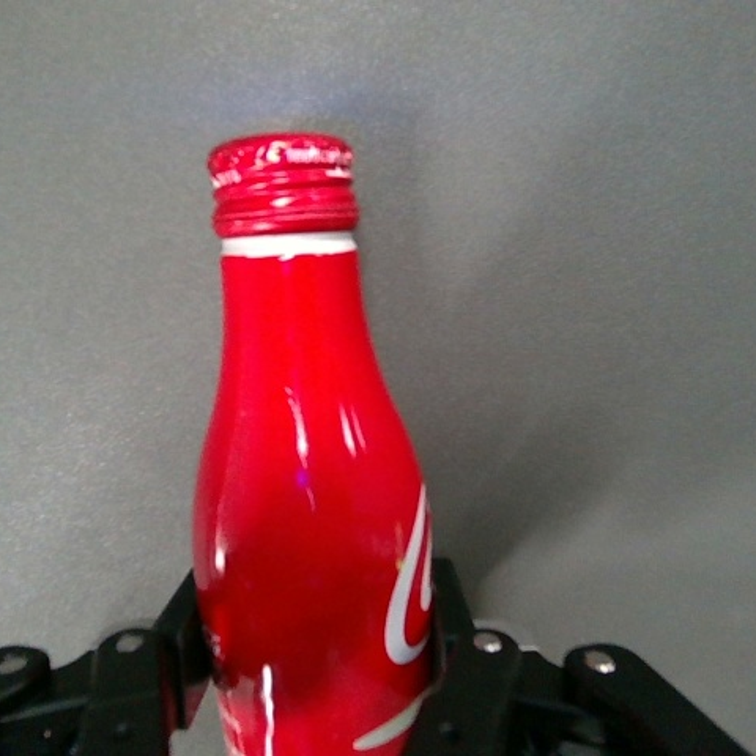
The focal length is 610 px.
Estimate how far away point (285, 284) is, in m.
0.106
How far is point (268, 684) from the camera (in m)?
0.110
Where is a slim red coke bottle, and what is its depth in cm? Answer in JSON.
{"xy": [311, 515], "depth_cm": 10.5}
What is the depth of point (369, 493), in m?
0.107
